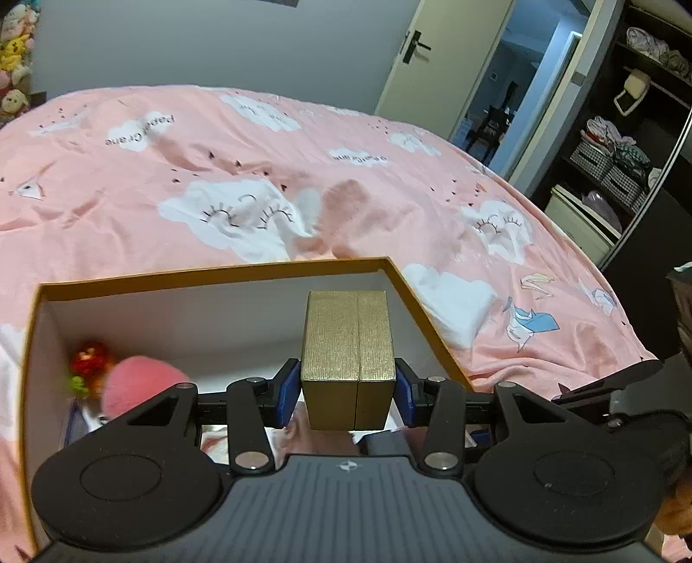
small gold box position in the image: (348, 354)
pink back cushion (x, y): no pink back cushion in this image
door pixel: (437, 65)
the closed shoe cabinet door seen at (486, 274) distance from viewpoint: not found
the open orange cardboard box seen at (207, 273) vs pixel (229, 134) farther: pixel (229, 134)
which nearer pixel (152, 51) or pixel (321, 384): pixel (321, 384)
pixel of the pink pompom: (138, 381)
